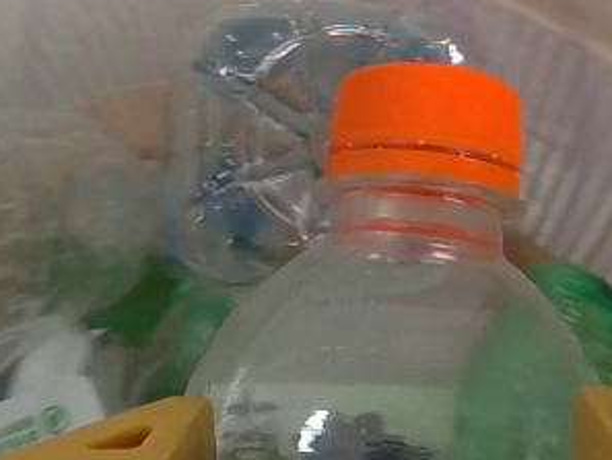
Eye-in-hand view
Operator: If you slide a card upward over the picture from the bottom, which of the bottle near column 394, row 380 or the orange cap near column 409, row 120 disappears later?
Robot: the orange cap
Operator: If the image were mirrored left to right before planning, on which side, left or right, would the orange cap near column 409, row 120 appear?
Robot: left
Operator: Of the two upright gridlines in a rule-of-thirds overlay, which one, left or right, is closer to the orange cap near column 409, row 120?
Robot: right
